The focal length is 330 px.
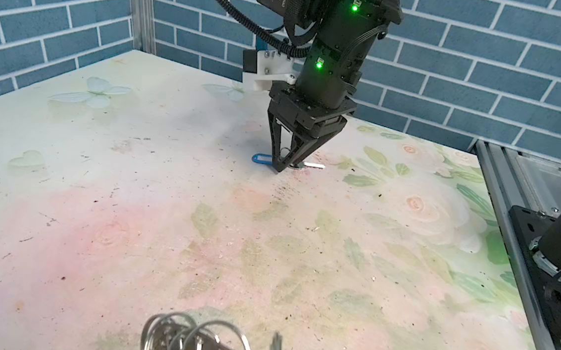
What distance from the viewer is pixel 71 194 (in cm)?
35.1

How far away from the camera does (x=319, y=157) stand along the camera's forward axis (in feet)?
1.634

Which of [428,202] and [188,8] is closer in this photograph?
[428,202]

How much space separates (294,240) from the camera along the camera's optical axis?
0.352m

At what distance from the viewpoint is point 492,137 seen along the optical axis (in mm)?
635

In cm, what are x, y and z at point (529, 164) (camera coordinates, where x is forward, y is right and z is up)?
(60.0, 43.6, 1.4)

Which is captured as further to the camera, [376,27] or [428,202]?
[428,202]

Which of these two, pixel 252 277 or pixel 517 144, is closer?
pixel 252 277

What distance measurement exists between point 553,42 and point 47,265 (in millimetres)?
729

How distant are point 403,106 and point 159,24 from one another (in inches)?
21.32

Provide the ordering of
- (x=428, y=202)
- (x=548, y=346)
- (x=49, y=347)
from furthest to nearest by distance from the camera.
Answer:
1. (x=428, y=202)
2. (x=548, y=346)
3. (x=49, y=347)

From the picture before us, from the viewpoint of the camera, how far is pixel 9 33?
498 millimetres

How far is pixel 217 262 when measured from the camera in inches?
12.28

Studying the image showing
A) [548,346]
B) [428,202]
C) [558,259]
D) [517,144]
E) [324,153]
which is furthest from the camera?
[517,144]

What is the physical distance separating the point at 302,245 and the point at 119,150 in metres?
0.261

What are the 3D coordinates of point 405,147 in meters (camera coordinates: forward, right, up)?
(0.573, 0.209, 0.040)

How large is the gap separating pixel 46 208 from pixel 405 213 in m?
0.405

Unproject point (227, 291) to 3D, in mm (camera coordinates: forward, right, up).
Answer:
(289, -47, -97)

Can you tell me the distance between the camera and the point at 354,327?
283 millimetres

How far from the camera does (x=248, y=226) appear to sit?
14.02 inches

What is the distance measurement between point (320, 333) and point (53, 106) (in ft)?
1.542

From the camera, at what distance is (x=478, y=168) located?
56.0cm

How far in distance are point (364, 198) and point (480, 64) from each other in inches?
13.48
